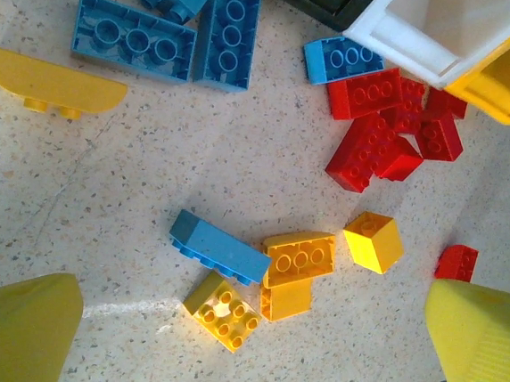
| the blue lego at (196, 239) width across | 0.024 metres |
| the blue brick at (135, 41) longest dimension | 0.063 metres |
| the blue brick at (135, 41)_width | 0.034 metres |
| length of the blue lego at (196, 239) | 0.069 metres |
